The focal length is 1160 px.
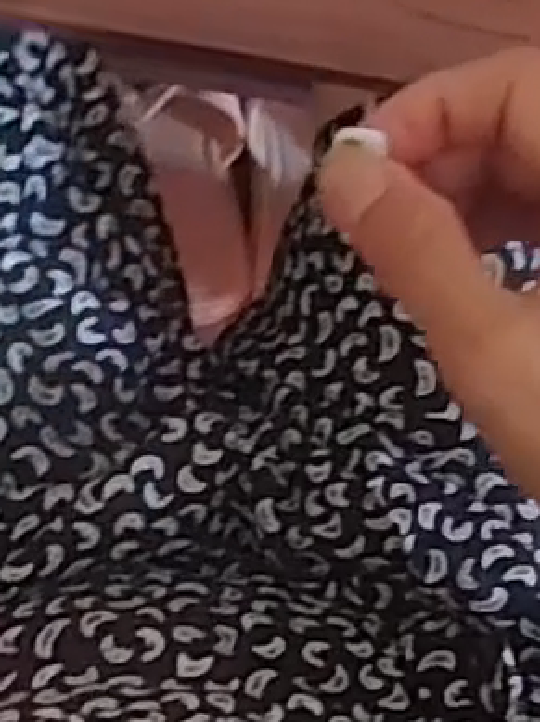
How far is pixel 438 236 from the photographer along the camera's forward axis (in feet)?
0.833

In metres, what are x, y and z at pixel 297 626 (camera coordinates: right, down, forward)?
(0.009, 0.091, 0.391)

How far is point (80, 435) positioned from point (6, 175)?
0.097 m

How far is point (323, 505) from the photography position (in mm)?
406

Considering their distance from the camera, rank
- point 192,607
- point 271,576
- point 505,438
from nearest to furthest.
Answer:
point 505,438 < point 192,607 < point 271,576

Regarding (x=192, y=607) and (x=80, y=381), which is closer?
(x=192, y=607)

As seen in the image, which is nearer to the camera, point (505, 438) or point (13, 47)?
point (505, 438)

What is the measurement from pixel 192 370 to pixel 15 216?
9.3 centimetres

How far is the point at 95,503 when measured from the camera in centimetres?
40.1

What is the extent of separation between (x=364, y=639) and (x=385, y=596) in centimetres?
2.9

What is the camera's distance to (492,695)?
36.8cm

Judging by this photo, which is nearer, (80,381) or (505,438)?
(505,438)

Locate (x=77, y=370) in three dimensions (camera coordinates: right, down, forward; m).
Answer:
(-0.071, 0.004, 0.426)

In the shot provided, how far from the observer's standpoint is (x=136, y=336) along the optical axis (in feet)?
1.428

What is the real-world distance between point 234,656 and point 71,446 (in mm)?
104

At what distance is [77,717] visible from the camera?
1.074 ft

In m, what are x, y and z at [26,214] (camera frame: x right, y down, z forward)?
(-0.089, -0.053, 0.429)

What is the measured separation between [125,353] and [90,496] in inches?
2.27

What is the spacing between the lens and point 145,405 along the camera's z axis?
0.446 meters

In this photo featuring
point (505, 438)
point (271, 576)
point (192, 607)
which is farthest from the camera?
point (271, 576)

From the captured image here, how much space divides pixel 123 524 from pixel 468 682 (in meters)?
0.130

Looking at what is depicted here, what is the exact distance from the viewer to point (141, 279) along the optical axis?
18.17 inches

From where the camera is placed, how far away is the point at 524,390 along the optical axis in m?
0.247
